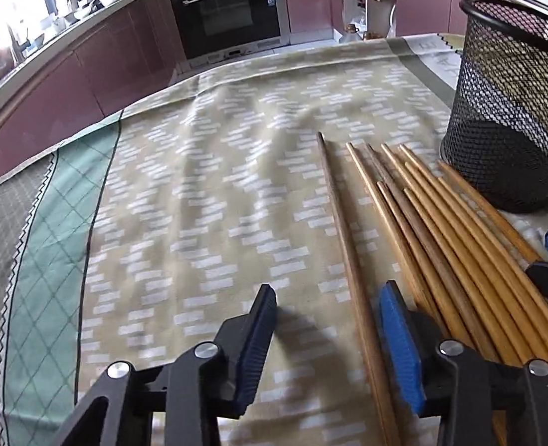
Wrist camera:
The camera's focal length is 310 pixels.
What's the z-distance of the spot at (320, 204) from the camera, in cm?
16.0
Check: the spot at (68, 182) nearer than 34 cm to camera? Return a boolean.
True
What is the Euclidean distance between the spot at (68, 182) and the spot at (176, 384), in cm?
23.7
